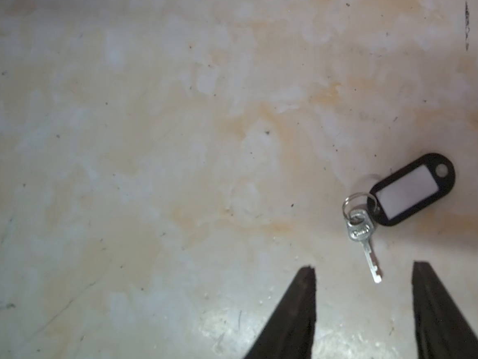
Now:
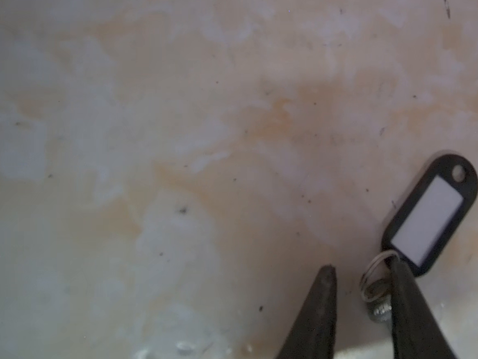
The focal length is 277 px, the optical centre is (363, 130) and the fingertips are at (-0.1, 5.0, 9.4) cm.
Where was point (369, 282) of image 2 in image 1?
[351, 206]
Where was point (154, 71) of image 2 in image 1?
[273, 52]
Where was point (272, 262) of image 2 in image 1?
[305, 180]
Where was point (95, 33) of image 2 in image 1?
[251, 26]
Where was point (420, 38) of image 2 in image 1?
[440, 61]
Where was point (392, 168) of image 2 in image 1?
[396, 146]
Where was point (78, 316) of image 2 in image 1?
[207, 171]
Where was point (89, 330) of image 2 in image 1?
[210, 180]
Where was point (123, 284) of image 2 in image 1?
[230, 162]
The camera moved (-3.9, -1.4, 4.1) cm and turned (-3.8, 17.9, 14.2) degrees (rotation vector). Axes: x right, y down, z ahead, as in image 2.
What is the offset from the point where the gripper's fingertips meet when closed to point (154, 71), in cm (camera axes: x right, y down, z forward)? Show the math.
In image 1: (273, 52)
Lens distortion: small, but non-square pixels can throw off triangulation
Depth ≈ 9.1 cm
Right of the camera = (x − centre x) × depth / focal length = (154 − 363) × 9.1 / 277 = -6.9 cm
Down from the camera = (y − centre y) × depth / focal length = (71 − 130) × 9.1 / 277 = -1.9 cm
From the fingertips = (right, down, depth) − fingertips = (-6.9, -1.9, 9.1) − (-0.1, 5.0, 9.4) = (-6.8, -6.9, -0.3) cm
Between the fingers? no
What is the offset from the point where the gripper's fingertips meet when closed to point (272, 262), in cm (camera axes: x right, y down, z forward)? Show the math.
In image 1: (305, 180)
Lens distortion: small
With the camera's turn undone = (305, 180) rotated by (3.8, -17.9, -14.2) degrees = (221, 191)
Parallax in y = 191 − 262 = -71 px
Pixels from centre = 191 − 130 = 61 px
Depth = (focal length × move down − pixels from centre × move ahead) / parallax = (277 × (-1.4) − 61 × 4.1) / (-71) = (-387.8 − 250.1) / (-71) = -637.9 / (-71) = 9.0 cm
Right of the camera ≈ -3.0 cm
Down from the camera ≈ 4.0 cm
From the fingertips = (right, down, depth) − fingertips = (-3.0, 4.0, 9.0) − (-0.1, 5.0, 9.4) = (-2.9, -1.0, -0.4) cm
Between the fingers? maybe
